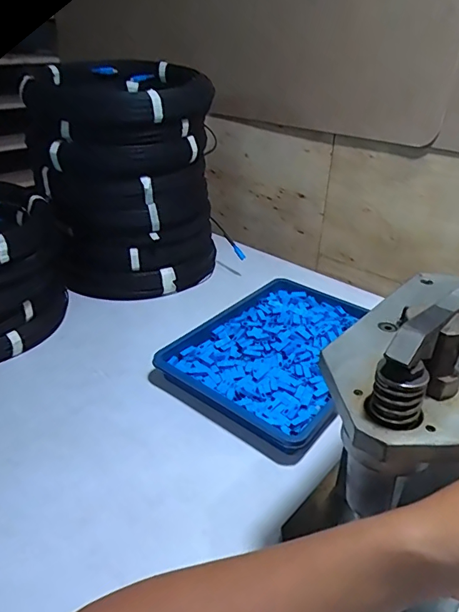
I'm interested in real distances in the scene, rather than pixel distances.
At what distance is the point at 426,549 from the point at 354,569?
0.129ft

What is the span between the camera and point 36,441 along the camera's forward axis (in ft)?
1.775

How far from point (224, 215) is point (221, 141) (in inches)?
7.08

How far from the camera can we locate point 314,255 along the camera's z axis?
1.047 m

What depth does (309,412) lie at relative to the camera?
57.5 cm

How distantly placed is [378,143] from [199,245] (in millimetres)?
387

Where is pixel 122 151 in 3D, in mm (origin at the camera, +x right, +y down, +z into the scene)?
(-147, -213, 642)

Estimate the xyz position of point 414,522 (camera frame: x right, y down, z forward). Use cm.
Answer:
(10.0, 11.7, 25.3)

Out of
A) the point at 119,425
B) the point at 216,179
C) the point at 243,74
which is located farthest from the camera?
the point at 216,179

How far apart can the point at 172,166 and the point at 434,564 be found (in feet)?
2.077

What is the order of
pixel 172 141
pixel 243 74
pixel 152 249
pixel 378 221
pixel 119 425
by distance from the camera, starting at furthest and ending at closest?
1. pixel 243 74
2. pixel 378 221
3. pixel 152 249
4. pixel 172 141
5. pixel 119 425

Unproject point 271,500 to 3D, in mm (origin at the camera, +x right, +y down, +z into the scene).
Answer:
(45, 206, 495)

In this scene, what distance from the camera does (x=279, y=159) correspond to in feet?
3.457

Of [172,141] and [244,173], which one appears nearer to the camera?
[172,141]

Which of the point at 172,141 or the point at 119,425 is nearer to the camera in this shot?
the point at 119,425

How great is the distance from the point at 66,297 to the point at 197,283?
0.241 meters

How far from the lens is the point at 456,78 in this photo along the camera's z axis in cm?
73.8

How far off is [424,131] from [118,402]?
662mm

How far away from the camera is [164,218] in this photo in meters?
0.792

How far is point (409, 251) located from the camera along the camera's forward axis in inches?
35.18

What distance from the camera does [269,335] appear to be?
27.85 inches

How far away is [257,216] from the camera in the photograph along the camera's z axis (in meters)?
1.141

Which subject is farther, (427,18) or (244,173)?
(244,173)
